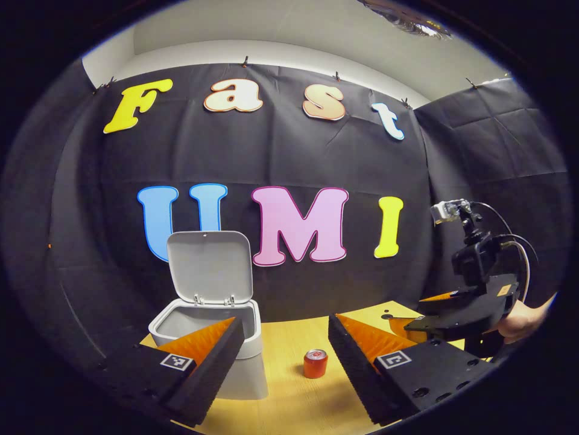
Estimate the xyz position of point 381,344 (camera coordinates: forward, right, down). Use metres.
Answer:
(0.080, 0.055, 0.084)

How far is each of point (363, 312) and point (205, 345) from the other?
2.879 ft

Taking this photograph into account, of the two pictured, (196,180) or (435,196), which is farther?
(435,196)

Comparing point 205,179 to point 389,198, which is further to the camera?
point 389,198

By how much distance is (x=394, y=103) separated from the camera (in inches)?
31.78

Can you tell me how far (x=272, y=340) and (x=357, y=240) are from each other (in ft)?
1.822

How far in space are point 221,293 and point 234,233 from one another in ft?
0.551

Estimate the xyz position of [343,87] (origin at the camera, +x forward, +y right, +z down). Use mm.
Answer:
(744, 279, -750)

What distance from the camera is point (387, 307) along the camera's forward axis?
76.5 centimetres

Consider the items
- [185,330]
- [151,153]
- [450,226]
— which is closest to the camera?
[185,330]

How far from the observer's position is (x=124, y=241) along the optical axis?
1.775ft

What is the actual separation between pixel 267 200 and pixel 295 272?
12.47 inches

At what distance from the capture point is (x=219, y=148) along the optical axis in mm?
619

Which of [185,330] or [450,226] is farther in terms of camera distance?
[450,226]

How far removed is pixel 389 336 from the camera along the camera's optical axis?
3.42 inches

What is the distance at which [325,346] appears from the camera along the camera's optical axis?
1.727 ft

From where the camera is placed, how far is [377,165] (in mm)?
753

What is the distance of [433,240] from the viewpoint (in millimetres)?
822

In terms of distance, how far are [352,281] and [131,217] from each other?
94.0cm

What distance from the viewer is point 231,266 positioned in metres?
0.410

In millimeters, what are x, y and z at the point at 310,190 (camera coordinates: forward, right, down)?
(697, 76, -114)

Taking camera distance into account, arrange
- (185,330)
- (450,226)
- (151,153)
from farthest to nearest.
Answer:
(450,226) > (151,153) > (185,330)

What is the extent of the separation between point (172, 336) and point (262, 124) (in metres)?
0.791
